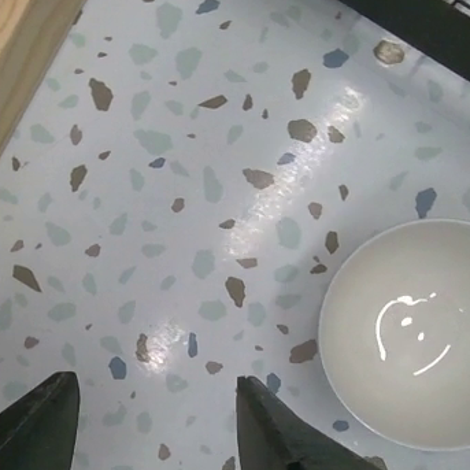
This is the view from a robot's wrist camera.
the white bowl located at (440, 333) along-axis offset from the jaw tips: 0.119 m.
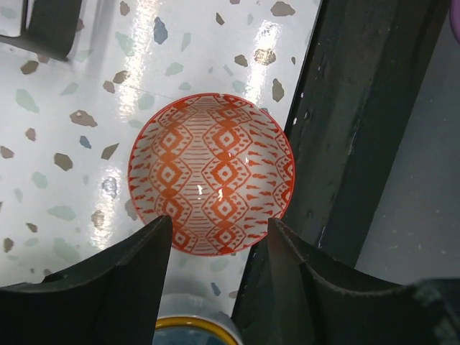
the red-orange patterned bowl located at (212, 172) along-axis offset from the jaw tips: 0.083 m.
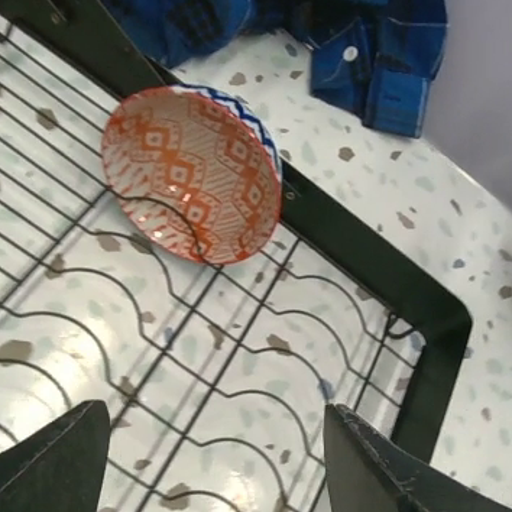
the red-orange bowl located at (191, 174) along-axis offset from the jaw tips: 0.224 m.
